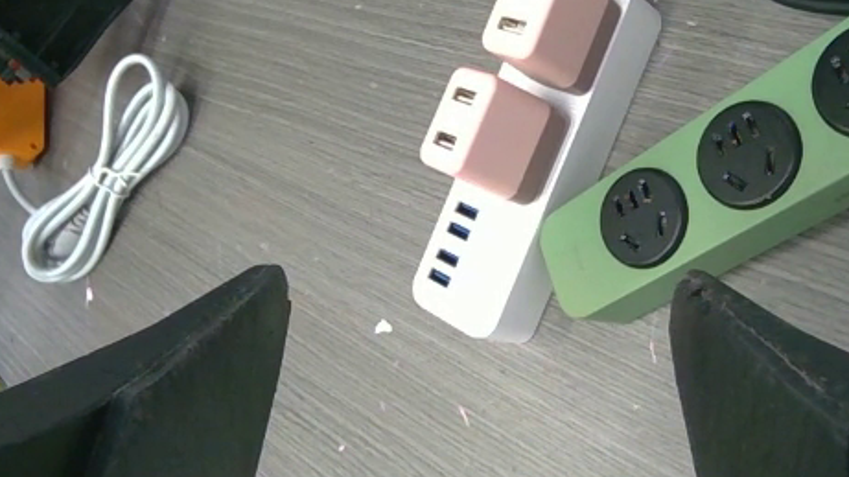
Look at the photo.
**Question:** left/right distance from the fingertips to the socket @ (750, 150)
**Answer:** Right 89 millimeters

**Question:** How much farther forward along the gripper's pointing direction is the socket @ (750, 150) than the fingertips?
**Answer:** 94 millimeters

**Question:** Camera distance of the green power strip @ (647, 227)?
**Answer:** 284 millimeters

**Question:** Forward gap along the gripper's axis between gripper tips and the white power strip @ (485, 295)?
**Answer:** 93 millimeters

